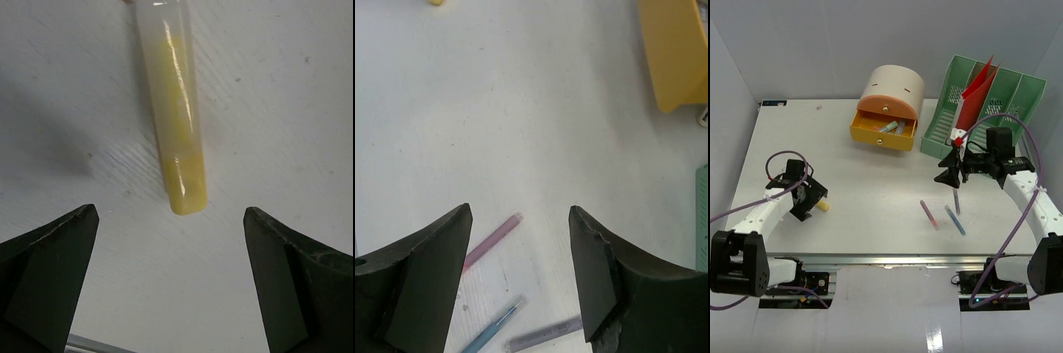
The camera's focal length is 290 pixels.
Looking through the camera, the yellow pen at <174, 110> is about 5.6 inches away.
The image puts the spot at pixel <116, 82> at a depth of 5.5 inches.
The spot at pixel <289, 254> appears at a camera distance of 3.4 inches.
